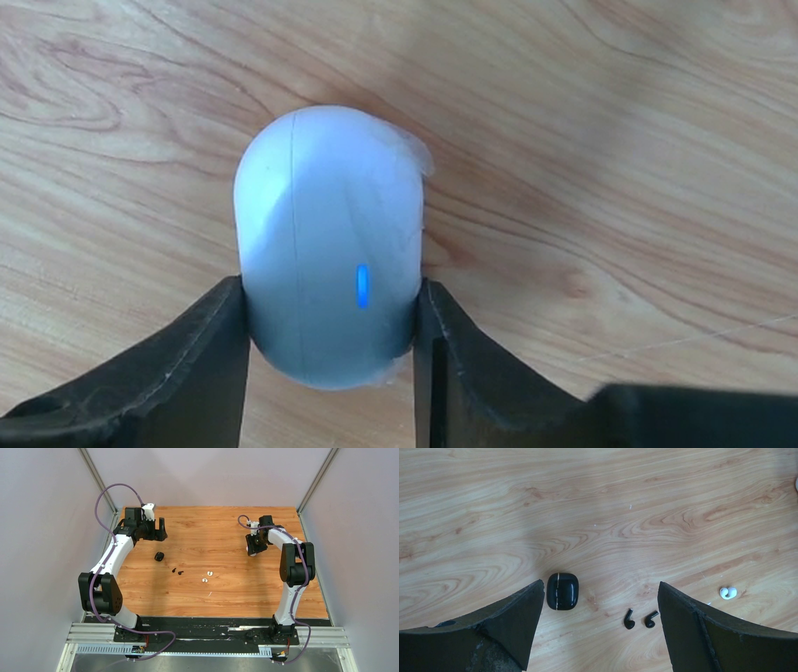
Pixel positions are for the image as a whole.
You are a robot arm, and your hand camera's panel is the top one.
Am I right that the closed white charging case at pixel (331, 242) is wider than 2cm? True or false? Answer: true
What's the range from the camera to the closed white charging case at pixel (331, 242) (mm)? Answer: 124mm
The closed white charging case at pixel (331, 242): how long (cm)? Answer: 6.4cm
